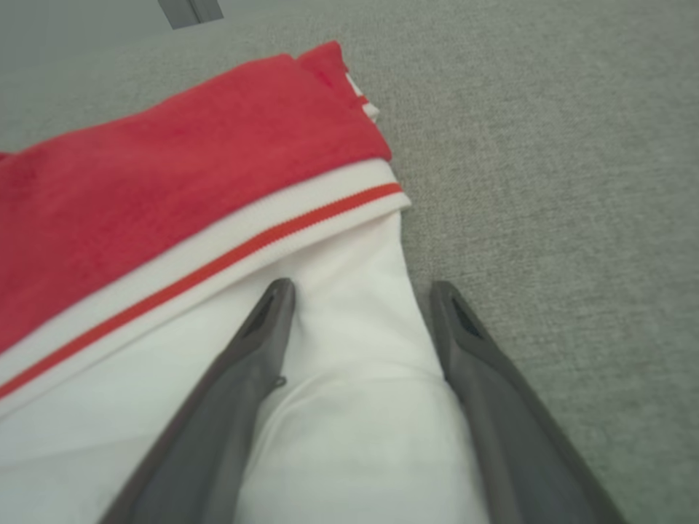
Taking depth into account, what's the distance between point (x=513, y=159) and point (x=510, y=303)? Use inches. 2.0
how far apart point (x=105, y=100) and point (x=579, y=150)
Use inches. 8.4
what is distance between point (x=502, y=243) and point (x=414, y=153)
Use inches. 1.7
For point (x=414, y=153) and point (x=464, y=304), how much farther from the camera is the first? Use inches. 1.3
